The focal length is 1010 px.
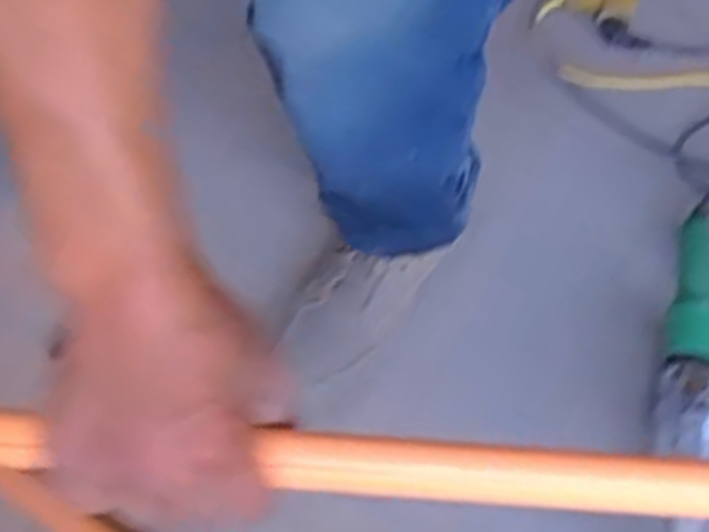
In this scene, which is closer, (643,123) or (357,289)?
(357,289)

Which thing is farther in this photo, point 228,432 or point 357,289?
point 357,289

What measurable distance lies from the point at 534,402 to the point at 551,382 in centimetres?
2.7

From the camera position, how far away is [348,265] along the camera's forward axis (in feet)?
3.007

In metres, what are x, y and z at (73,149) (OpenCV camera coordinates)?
(-0.110, -0.047, 0.423)

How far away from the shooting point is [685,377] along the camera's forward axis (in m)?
0.775

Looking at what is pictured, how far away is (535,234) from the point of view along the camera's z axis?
1066 mm

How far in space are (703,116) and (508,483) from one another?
29.07 inches

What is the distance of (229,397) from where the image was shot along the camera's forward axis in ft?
1.418

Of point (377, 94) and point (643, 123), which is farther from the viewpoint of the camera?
point (643, 123)

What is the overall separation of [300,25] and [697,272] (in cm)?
49.2

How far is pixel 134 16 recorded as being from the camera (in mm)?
417

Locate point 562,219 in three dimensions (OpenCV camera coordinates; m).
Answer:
(0.224, -0.051, 1.069)

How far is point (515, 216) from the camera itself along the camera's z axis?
1071mm

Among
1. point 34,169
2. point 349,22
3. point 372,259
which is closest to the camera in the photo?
point 34,169

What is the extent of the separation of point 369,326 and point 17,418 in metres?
0.468

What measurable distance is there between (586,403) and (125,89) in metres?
0.715

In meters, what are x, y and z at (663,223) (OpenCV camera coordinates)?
(0.335, -0.045, 1.057)

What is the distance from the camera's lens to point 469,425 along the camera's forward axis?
3.367ft

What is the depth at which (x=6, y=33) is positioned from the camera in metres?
0.402

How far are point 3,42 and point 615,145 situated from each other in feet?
2.598

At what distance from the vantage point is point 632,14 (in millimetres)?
1145

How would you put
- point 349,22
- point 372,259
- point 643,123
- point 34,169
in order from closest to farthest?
1. point 34,169
2. point 349,22
3. point 372,259
4. point 643,123
